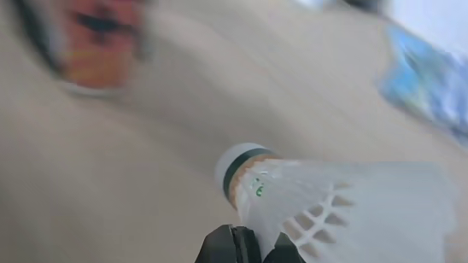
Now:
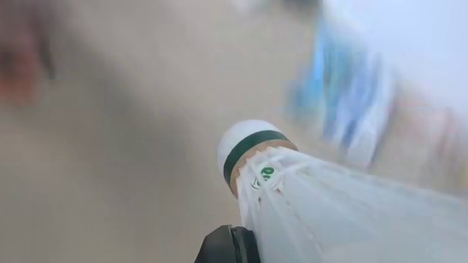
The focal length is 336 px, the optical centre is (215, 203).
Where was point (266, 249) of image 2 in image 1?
moved
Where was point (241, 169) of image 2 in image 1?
moved
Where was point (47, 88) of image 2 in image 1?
[147, 82]
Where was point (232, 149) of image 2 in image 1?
moved
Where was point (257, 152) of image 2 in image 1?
moved
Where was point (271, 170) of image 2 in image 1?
moved
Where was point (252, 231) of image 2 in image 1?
on the gripper
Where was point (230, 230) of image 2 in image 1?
on the gripper
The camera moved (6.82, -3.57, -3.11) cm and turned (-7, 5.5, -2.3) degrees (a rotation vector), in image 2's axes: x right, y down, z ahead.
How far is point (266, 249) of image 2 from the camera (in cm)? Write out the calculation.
Match in image 1: it moved, so can't triangulate
Estimated depth ≈ 7.3 cm
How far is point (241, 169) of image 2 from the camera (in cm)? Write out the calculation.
Match in image 1: it moved, so can't triangulate
Estimated depth ≈ 10.6 cm
